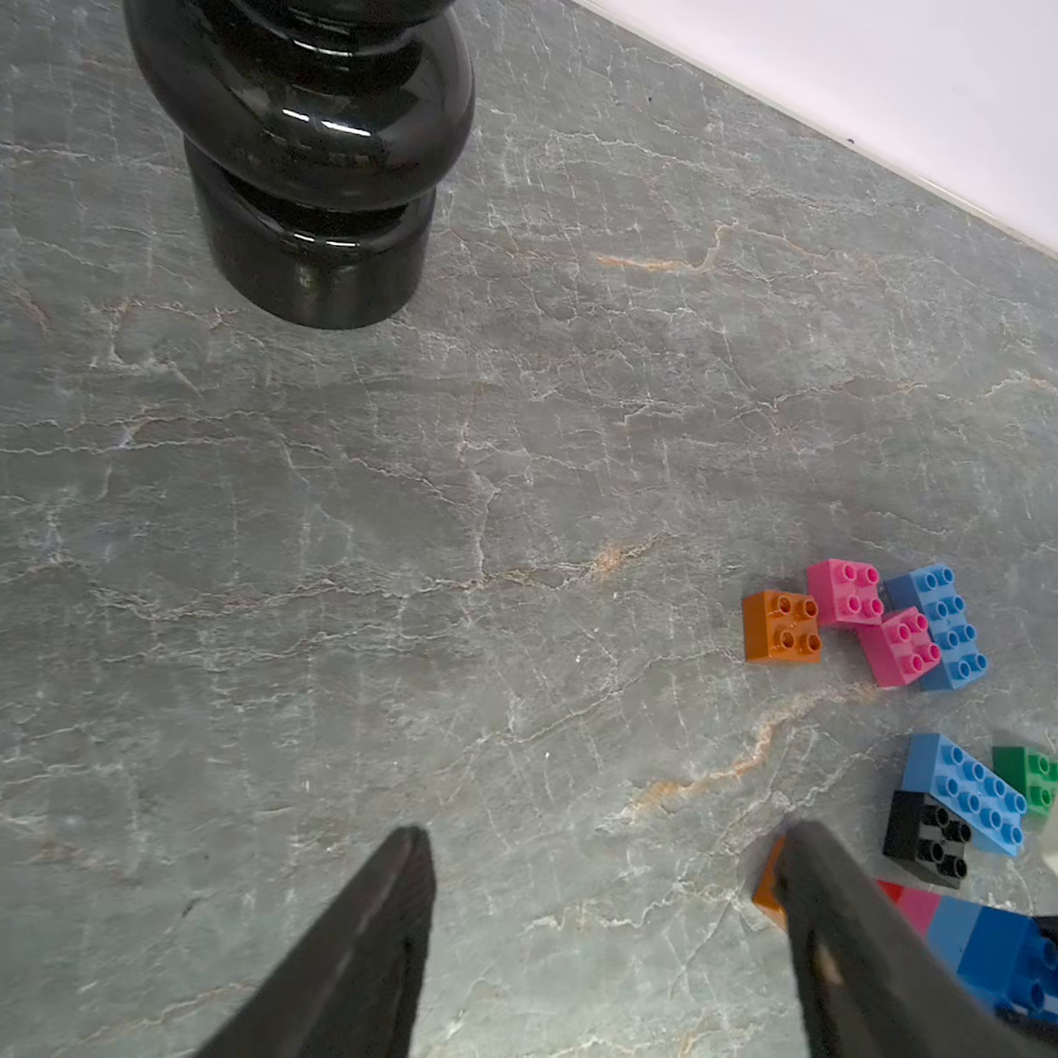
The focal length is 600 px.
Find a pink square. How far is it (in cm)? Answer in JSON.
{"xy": [839, 582], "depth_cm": 31.9}
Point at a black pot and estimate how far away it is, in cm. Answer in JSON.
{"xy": [316, 97], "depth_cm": 18.3}
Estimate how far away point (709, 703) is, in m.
0.289
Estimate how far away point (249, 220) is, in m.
0.216
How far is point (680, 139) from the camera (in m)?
0.403
